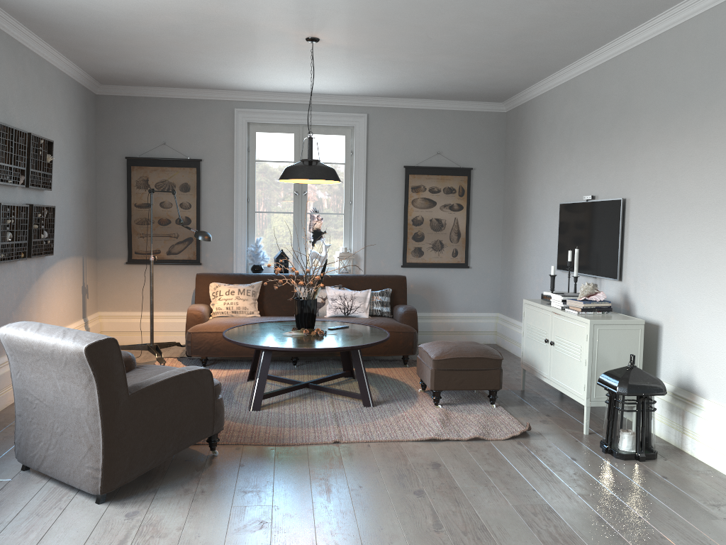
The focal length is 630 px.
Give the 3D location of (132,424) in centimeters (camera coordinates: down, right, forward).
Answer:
(75, -112, 304)

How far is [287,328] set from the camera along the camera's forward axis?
5.13 metres

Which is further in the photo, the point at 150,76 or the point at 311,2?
the point at 150,76

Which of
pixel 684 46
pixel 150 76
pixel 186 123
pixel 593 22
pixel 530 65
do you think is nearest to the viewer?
pixel 684 46

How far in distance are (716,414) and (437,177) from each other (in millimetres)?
4105

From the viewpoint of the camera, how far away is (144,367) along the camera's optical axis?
12.5 feet

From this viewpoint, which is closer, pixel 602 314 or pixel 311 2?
pixel 311 2

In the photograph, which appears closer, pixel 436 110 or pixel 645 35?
pixel 645 35

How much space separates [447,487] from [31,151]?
3901mm

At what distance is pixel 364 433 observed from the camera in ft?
13.2

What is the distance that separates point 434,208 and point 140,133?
328 cm

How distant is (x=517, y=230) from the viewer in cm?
677

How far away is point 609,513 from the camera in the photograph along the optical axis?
9.76 ft

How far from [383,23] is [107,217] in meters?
3.87

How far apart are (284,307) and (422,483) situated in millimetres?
3326

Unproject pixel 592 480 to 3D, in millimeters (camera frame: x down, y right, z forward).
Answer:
(1133, 1225, 3358)

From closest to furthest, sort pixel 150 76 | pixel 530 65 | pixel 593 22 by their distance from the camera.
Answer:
pixel 593 22, pixel 530 65, pixel 150 76

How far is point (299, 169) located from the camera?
465 cm

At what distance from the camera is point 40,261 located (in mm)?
5149

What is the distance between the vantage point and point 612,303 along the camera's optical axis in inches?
188

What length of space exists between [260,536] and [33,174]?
3.56 meters

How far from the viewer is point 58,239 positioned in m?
5.56

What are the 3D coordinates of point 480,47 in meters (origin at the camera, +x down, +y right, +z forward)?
(-1.72, 0.92, 4.92)
